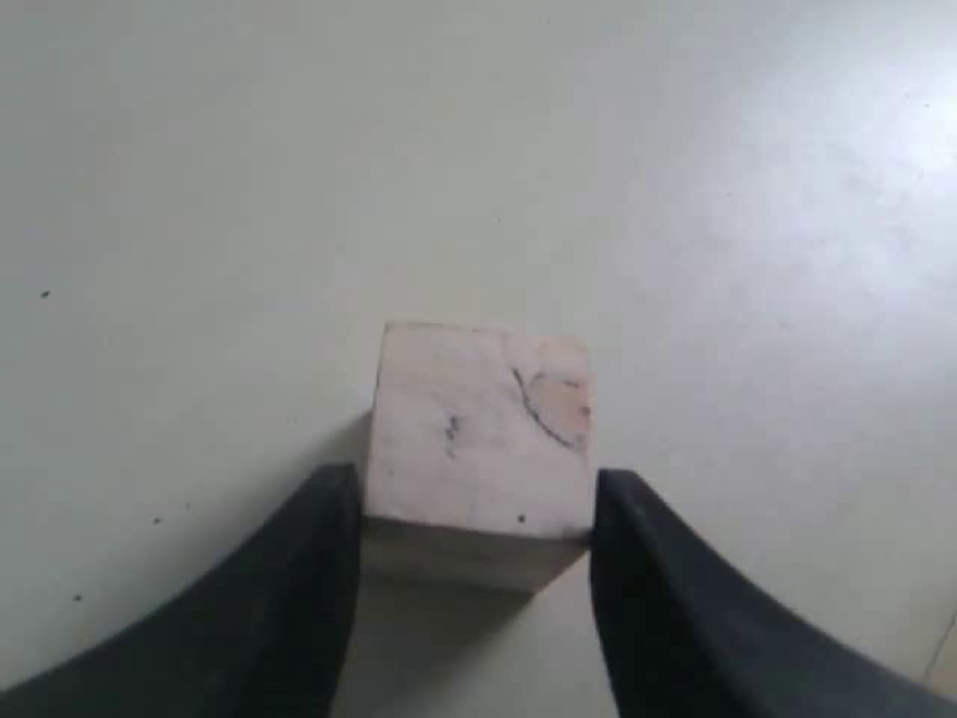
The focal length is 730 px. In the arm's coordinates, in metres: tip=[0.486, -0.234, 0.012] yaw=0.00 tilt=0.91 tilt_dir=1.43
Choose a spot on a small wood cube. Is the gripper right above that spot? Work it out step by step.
Small wood cube: pixel (480, 479)
Going straight down, the gripper lands at: (486, 522)
Gap right in the image ≈ -0.003 m
Gap up in the image ≈ 0.003 m
Image right, in the arm's axes = (cos(yaw), sin(yaw)) = (cos(0.00), sin(0.00)) = (1.000, 0.000)
Image up, in the arm's axes = (-sin(yaw), cos(yaw)) = (0.000, 1.000)
Move = gap right × image right + gap up × image up = -0.003 × (1.000, 0.000) + 0.003 × (0.000, 1.000) = (-0.003, 0.003) m
Target = tip + move = (0.486, -0.234) + (-0.003, 0.003) = (0.483, -0.231) m
Length of the move = √((-0.003)² + 0.003²) = 0.004 m
Lined up (within 0.02 m)? 0.004 < 0.02, so yes
